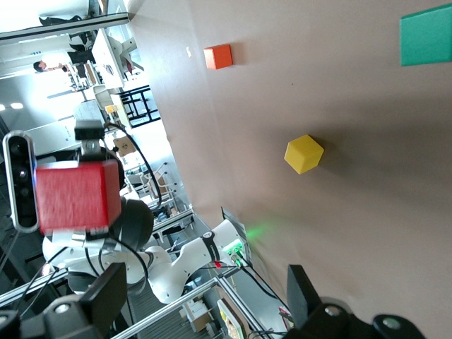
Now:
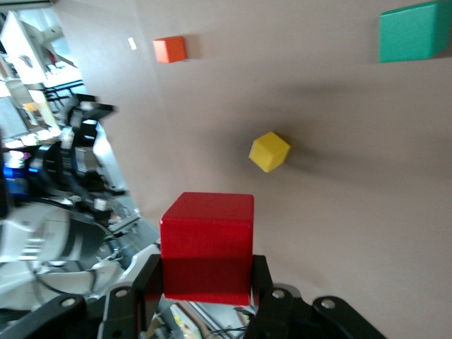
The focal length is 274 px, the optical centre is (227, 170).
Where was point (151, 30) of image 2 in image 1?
[204, 39]
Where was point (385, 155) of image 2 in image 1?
[417, 161]
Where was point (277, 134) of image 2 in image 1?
[312, 137]
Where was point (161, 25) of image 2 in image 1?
[212, 35]
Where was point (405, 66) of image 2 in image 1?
[434, 68]
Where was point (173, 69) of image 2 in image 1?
[221, 74]
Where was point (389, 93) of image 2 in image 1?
[419, 97]
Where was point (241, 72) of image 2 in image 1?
[279, 77]
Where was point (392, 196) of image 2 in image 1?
[425, 205]
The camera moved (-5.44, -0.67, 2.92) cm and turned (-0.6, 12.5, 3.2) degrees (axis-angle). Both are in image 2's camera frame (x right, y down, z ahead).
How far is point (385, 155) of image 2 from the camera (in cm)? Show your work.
Same point in image 1: (417, 161)
Lens distortion: small
Without the rotation = (417, 161) rotated by (0.6, -12.5, -3.2) degrees = (338, 151)
Shift in x = 338 - 385 = -47 px
Pixels from centre = 338 - 227 = 111 px
Depth = (focal length * move right - pixels from centre * move ahead) / shift = (274 * (-5.44) - 111 * 2.92) / (-47) = (-1490.56 - 324.12) / (-47) = -1814.68 / (-47) = 38.6 cm
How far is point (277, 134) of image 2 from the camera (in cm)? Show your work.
Same point in image 1: (312, 137)
Lens distortion: small
Without the rotation = (312, 137) rotated by (0.6, -12.5, -3.2) degrees = (248, 133)
Shift in x = 248 - 277 = -29 px
Pixels from centre = 248 - 227 = 21 px
Depth = (focal length * move right - pixels from centre * move ahead) / shift = (274 * (-5.44) - 21 * 2.92) / (-29) = (-1490.56 - 61.32) / (-29) = -1551.88 / (-29) = 53.5 cm
